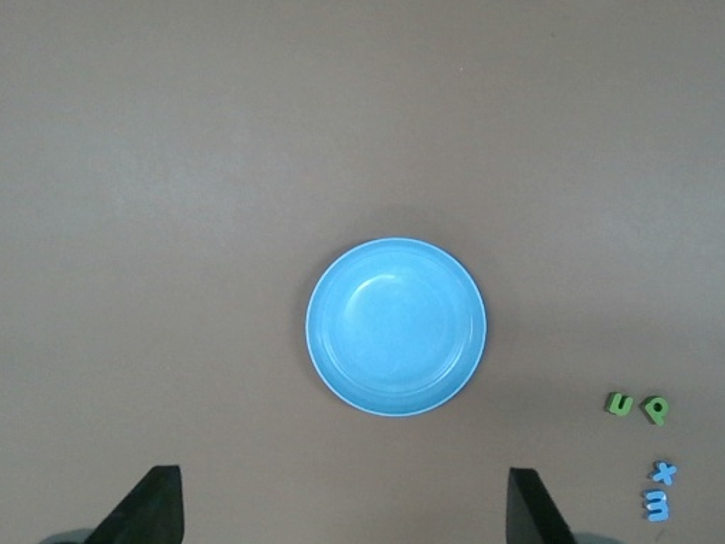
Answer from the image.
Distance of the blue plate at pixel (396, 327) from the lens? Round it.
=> ~63 centimetres
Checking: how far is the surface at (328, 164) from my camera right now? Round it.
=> ~63 centimetres
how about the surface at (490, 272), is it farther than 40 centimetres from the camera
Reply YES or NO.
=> YES
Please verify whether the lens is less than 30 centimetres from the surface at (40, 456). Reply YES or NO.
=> NO
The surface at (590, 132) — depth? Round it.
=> ~62 centimetres
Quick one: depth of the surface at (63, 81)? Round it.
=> ~62 centimetres
